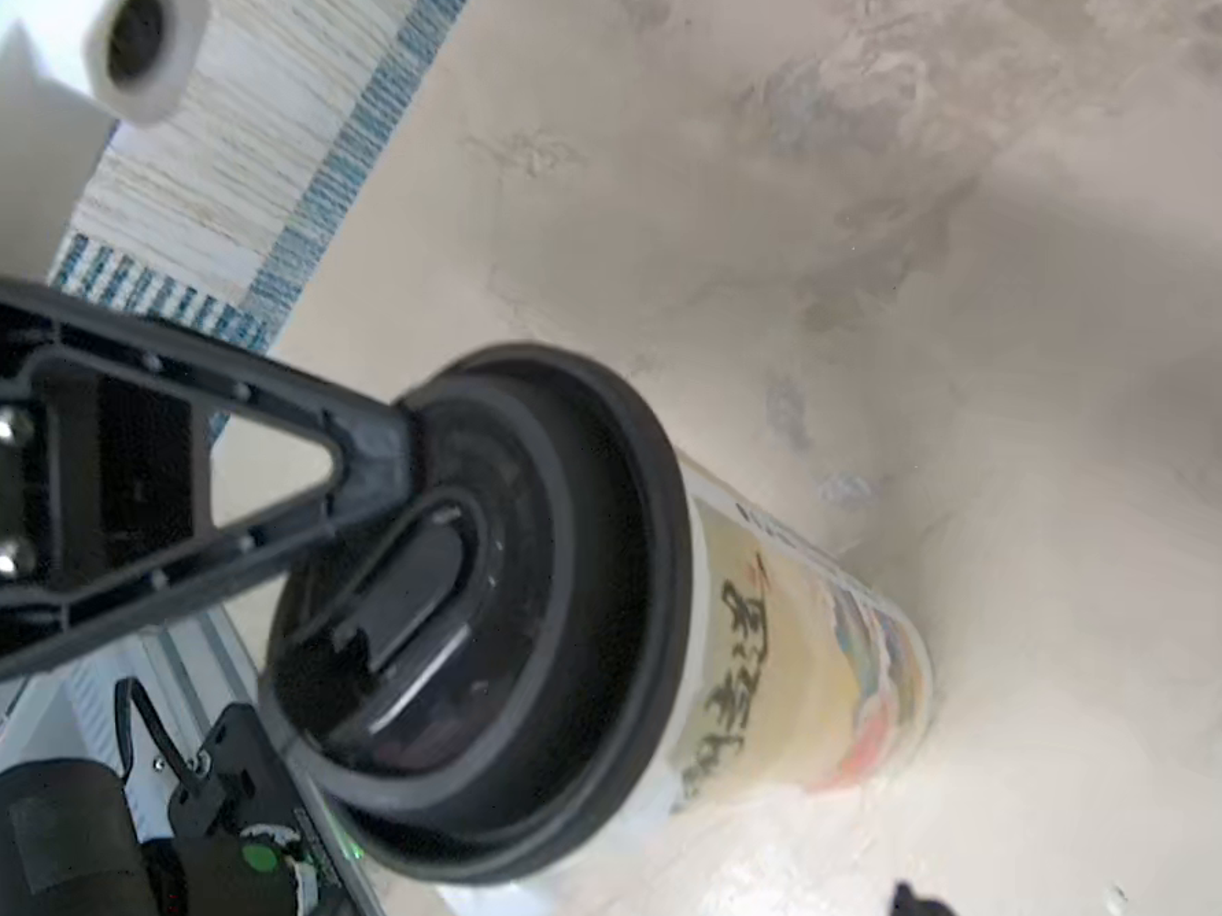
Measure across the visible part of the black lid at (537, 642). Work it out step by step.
True size ~ 6.4 cm
Edge pixels: (365, 532), (661, 722)
Apparent size = sqrt((661 - 365)**2 + (722 - 532)**2) = 352 px
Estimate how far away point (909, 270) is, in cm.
33.3
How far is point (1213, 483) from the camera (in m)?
0.261
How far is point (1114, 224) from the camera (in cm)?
29.6
